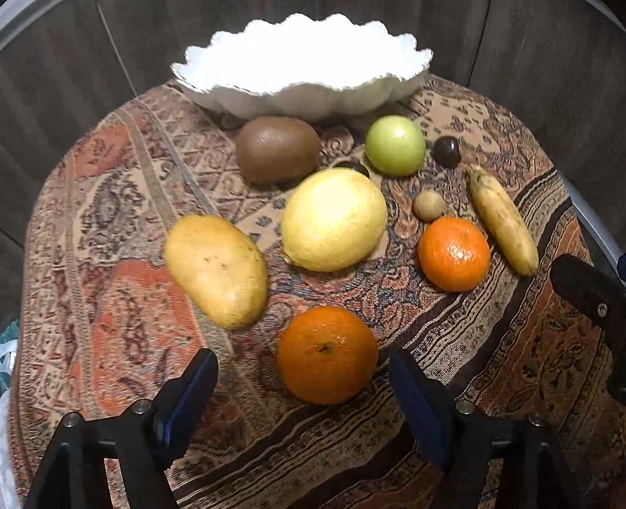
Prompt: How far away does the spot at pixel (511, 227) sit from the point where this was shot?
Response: Depth: 15.7 cm.

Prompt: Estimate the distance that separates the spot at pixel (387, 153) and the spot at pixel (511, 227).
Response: Looks like 10.6 cm.

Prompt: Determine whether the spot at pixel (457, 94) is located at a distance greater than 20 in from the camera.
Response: no

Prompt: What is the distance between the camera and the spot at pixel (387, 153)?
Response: 18.6 cm.

